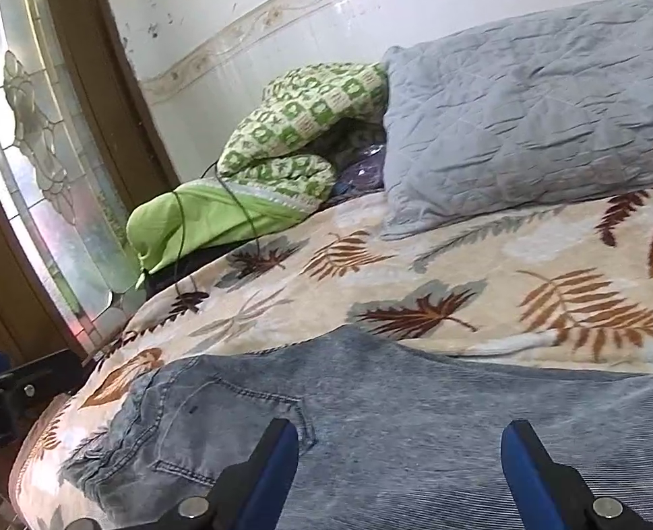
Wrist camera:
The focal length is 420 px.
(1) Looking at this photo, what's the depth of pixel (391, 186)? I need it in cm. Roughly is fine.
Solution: Roughly 63 cm
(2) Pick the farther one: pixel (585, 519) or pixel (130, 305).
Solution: Pixel (130, 305)
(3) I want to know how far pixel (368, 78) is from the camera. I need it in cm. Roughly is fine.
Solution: Roughly 76 cm
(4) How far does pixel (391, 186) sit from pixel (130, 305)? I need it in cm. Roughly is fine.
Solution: Roughly 92 cm
